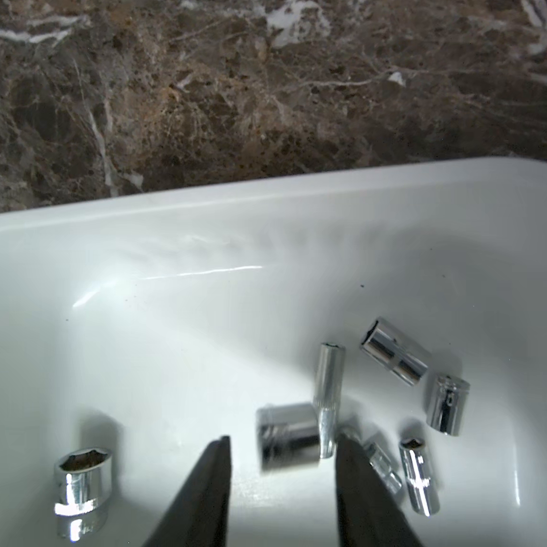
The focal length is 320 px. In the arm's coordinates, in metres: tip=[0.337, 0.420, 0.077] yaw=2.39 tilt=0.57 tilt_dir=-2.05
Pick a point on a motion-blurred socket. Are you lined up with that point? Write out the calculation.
Motion-blurred socket: pixel (286, 420)
Where the gripper would land: (301, 395)
Offset right in the image: about -0.007 m
Offset up in the image: about -0.012 m
Image right, in the arm's axes = (cos(yaw), sin(yaw)) = (cos(2.39), sin(2.39)) = (-0.731, 0.683)
Image up, in the arm's axes = (-sin(yaw), cos(yaw)) = (-0.683, -0.731)
Move = offset right * image right + offset up * image up = -0.007 * (-0.731, 0.683) + (-0.012) * (-0.683, -0.731) = (0.013, 0.004) m
New position = tip + move = (0.337, 0.420) + (0.013, 0.004) = (0.350, 0.424) m
Distance to move = sqrt(0.013^2 + 0.004^2) = 0.014 m
Lined up (within 0.02 m)? 0.014 < 0.02, so yes
